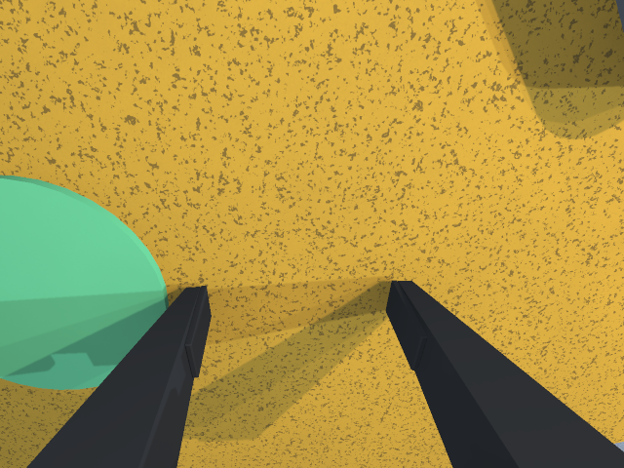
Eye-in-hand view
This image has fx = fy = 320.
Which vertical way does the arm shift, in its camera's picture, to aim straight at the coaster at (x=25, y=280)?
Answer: up
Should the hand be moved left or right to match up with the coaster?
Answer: left
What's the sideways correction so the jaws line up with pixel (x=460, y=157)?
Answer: right 56 mm
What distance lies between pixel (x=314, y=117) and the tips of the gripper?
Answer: about 72 mm
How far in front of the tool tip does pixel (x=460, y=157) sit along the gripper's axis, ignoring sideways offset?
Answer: about 7 mm
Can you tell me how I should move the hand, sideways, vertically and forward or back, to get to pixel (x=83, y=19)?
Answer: left 64 mm; up 99 mm; forward 9 mm
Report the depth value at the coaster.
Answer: about 124 mm
